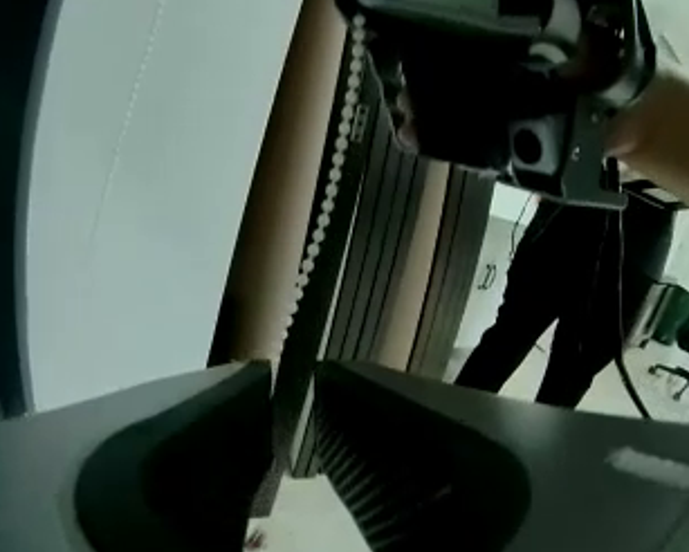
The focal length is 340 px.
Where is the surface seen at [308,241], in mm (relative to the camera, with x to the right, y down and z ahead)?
(-52, -50, 491)

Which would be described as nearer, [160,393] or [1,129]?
[160,393]

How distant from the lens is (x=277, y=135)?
15.61 inches

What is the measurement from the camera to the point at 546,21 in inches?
4.18

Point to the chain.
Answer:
(337, 146)

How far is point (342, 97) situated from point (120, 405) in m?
0.419

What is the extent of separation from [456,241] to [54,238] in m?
0.693

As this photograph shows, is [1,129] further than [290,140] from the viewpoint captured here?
No

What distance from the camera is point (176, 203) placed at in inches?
13.38

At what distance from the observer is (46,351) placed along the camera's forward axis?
0.341 meters

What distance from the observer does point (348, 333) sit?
658mm

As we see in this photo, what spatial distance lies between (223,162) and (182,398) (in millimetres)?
319

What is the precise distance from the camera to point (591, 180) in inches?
6.46

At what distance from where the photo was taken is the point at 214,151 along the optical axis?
1.085 ft

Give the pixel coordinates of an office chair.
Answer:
[687, 328]

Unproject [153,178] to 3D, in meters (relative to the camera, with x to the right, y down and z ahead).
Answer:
(-0.204, -0.100, 0.315)

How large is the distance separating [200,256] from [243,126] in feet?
0.542

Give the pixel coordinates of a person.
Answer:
[553, 281]

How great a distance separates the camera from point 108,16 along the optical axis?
8.44 inches

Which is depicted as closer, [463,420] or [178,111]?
[463,420]
